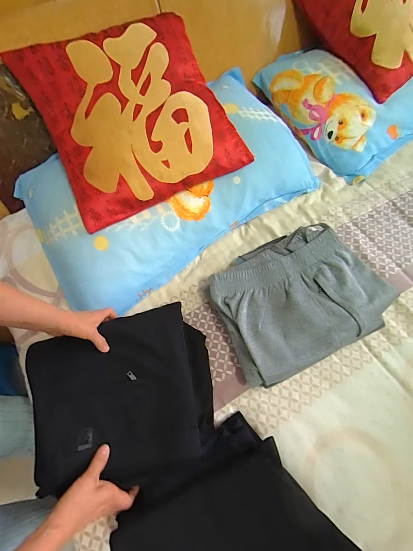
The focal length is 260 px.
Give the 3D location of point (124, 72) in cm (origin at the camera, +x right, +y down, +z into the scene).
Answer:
(-17.8, -43.7, 57.0)

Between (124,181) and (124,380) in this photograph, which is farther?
(124,181)

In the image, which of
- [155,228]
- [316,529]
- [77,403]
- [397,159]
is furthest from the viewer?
[397,159]

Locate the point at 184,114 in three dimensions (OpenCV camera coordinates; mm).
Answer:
(-50, -357, 588)

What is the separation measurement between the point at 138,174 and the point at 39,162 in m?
0.308

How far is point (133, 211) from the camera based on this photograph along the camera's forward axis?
57.4cm

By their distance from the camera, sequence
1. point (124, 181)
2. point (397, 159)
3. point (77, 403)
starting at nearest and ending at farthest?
point (77, 403) < point (124, 181) < point (397, 159)

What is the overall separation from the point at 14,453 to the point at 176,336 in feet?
1.467

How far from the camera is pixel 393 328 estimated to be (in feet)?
1.795

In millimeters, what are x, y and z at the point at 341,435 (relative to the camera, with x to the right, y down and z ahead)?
(239, 282, 466)

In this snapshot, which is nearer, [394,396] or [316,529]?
[316,529]

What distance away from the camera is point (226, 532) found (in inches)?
15.21

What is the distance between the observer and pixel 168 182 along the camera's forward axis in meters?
0.575

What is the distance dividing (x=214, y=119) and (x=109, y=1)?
36.3cm

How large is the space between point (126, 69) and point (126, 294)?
48.6 cm

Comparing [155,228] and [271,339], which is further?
[155,228]

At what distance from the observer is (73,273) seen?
564 millimetres

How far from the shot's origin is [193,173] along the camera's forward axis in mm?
587

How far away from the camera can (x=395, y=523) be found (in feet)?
1.348

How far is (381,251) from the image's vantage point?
2.035 feet

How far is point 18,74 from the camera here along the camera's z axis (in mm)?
551

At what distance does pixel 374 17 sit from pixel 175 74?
591 millimetres

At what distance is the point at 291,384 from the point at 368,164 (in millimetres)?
642
